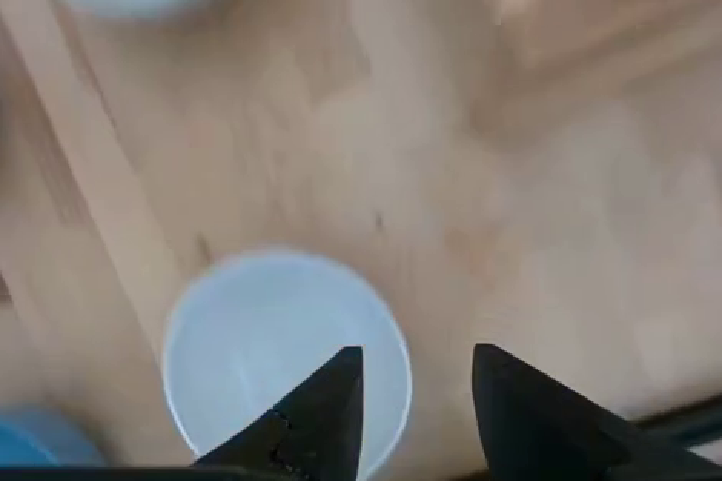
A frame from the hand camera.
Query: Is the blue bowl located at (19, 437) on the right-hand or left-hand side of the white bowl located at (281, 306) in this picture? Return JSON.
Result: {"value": "left"}
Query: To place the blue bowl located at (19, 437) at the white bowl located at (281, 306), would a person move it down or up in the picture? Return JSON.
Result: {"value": "up"}
